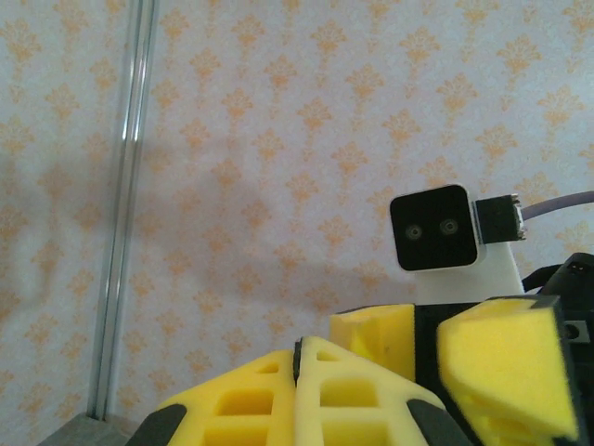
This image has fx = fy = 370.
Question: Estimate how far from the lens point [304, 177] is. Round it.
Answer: About 0.63 m.

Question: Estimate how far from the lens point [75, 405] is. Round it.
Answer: About 0.71 m.

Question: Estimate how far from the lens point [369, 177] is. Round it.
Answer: About 0.60 m.

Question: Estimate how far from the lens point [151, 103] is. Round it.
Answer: About 0.68 m.

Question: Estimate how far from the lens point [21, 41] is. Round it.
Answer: About 0.47 m.

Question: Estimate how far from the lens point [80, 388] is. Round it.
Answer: About 0.72 m.

